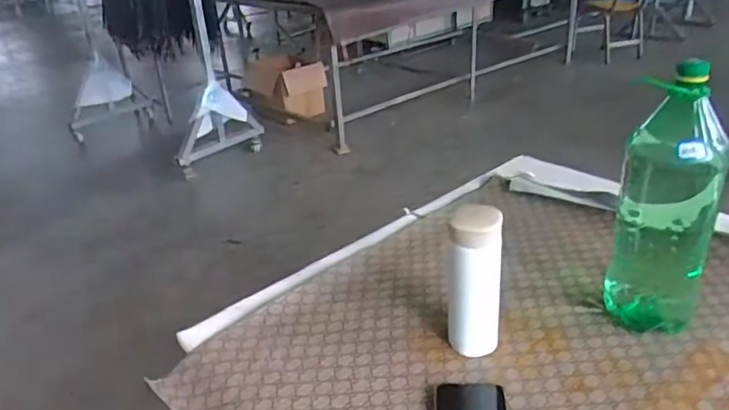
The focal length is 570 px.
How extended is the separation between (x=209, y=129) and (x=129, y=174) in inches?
16.38

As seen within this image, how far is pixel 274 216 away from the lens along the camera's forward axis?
89.08 inches

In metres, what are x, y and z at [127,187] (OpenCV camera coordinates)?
(-1.002, -0.073, 2.402)

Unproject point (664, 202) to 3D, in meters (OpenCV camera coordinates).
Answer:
(0.305, -0.003, 0.577)

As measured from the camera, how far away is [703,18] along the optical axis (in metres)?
2.236

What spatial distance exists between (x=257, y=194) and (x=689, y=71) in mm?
1929

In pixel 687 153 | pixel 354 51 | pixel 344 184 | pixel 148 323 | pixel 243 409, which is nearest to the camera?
pixel 687 153

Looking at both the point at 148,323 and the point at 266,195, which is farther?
the point at 266,195

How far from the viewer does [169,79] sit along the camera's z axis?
91.78 inches

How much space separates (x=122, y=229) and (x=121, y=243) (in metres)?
0.060

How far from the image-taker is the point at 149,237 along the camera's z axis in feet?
7.507

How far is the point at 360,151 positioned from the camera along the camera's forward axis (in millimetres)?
2412

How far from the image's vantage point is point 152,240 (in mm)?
2281

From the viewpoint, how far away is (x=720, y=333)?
2.018 ft

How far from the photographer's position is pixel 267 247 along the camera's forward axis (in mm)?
2205

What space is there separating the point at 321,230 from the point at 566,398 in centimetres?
165.6

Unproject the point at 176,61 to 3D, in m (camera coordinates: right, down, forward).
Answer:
(-0.748, -0.573, 2.264)

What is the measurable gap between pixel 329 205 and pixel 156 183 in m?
0.756

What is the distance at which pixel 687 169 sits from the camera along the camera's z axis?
0.544 meters

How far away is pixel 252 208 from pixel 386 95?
97.8 cm

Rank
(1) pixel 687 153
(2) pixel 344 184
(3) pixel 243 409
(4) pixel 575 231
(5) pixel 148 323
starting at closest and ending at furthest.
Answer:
(1) pixel 687 153 < (3) pixel 243 409 < (4) pixel 575 231 < (5) pixel 148 323 < (2) pixel 344 184

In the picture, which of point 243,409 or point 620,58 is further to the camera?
point 620,58

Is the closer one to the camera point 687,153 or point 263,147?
point 687,153
